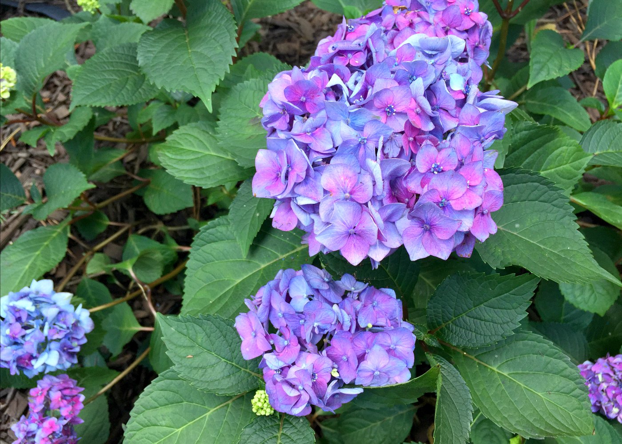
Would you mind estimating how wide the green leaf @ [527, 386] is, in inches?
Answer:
2.8 inches
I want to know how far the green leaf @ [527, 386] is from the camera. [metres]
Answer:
0.457 metres
